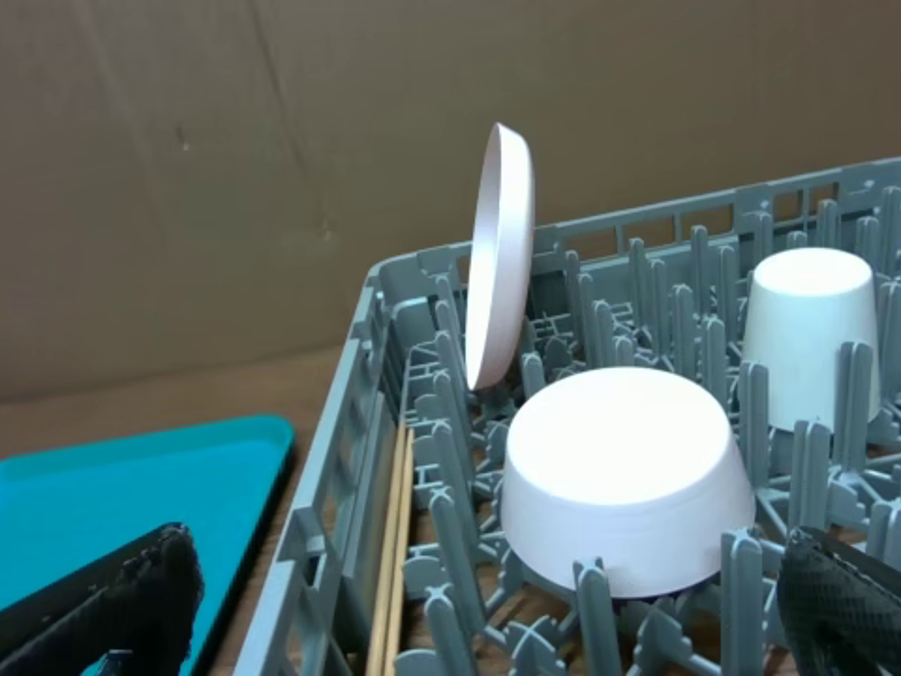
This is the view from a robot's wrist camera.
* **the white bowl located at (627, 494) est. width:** 10.5 centimeters.
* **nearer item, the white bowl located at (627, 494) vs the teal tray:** The white bowl.
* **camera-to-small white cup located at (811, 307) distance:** 30.8 centimeters.
